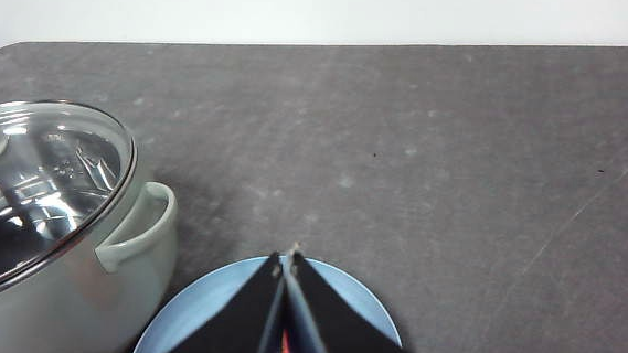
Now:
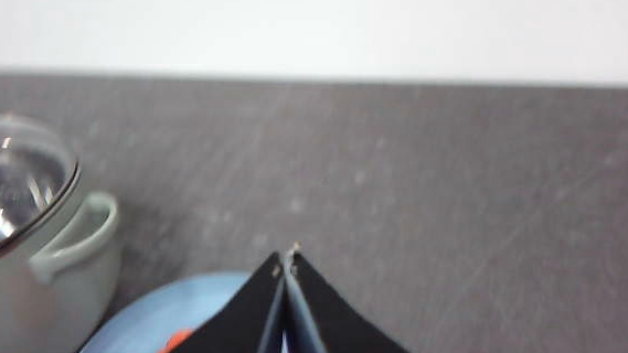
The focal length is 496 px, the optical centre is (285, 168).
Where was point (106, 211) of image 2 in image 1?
[165, 199]
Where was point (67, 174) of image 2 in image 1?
[124, 162]
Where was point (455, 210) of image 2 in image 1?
[513, 186]
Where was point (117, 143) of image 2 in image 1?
[163, 117]
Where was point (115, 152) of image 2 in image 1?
[162, 126]
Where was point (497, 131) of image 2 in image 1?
[557, 99]
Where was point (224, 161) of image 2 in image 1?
[271, 134]
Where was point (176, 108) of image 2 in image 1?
[219, 78]
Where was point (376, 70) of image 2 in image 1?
[425, 32]
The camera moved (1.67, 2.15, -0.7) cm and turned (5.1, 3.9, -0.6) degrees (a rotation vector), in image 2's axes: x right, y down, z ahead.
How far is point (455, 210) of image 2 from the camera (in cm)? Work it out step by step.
Match in image 1: (513, 186)
Lens distortion: small
Corrected for the turn = (513, 186) rotated by (-5.1, -3.9, 0.6) degrees = (474, 232)
Shift in y = 232 - 210 = 22 px
Pixels from centre = 232 - 168 = 64 px
Depth = (focal length * move down - pixels from centre * move ahead) / shift = (496 * 2.15 - 64 * (-0.7)) / 22 = (1066.4 - (-44.8)) / 22 = 1111.2 / 22 = 50.5 cm
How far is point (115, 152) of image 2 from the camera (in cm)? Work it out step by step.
Match in image 1: (162, 126)
Lens distortion: small
Corrected for the turn = (162, 126) rotated by (-5.1, -3.9, 0.6) degrees = (126, 168)
Shift in y = 168 - 152 = 16 px
Pixels from centre = 168 - 168 = 0 px
Depth = (focal length * move down - pixels from centre * move ahead) / shift = (496 * 2.15 - 0 * (-0.7)) / 16 = (1066.4 - 0) / 16 = 1066.4 / 16 = 66.7 cm
